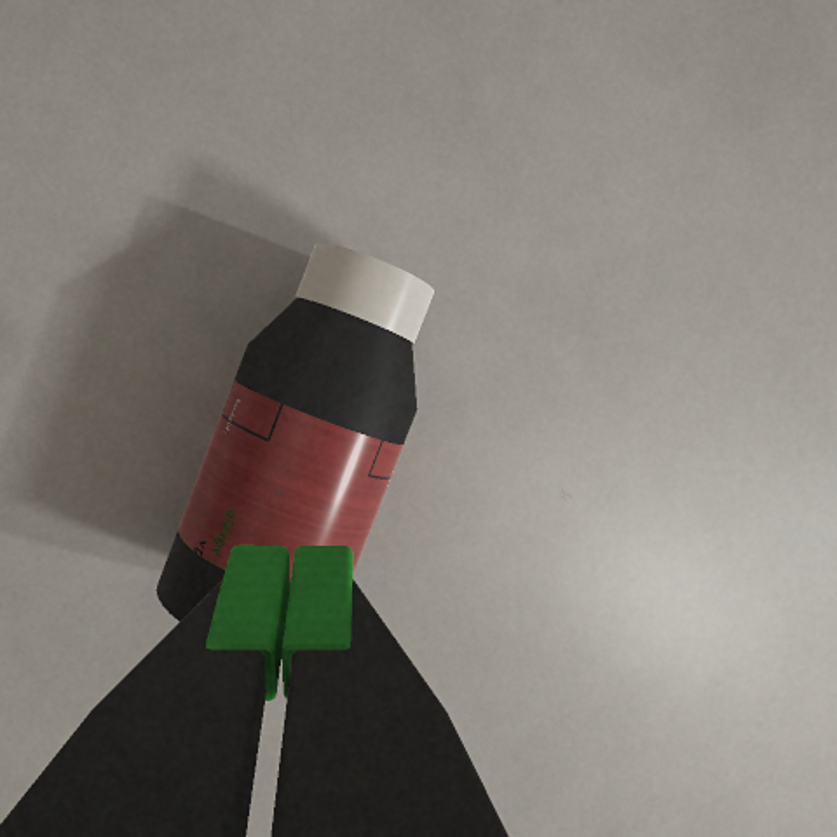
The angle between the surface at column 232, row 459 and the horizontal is 51°.
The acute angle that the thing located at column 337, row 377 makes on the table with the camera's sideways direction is 68°.
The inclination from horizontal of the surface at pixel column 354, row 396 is 6°.
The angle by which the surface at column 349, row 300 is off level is 21°.
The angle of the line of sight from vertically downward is 18°.
